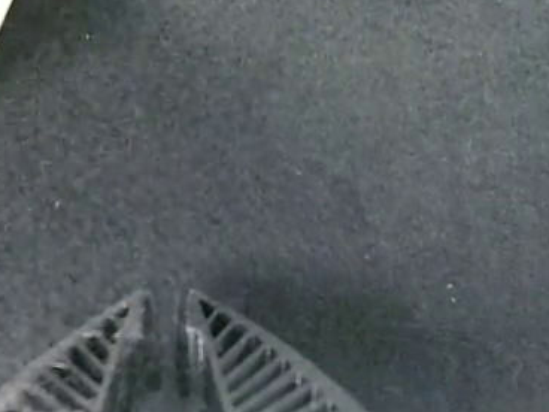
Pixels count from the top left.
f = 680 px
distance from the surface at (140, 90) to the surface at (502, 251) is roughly 85 millimeters
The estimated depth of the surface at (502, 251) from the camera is 148 millimeters.
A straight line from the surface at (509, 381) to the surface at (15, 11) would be 132 millimeters long.
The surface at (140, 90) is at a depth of 149 millimeters.
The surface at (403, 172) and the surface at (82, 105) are 71 millimeters apart.
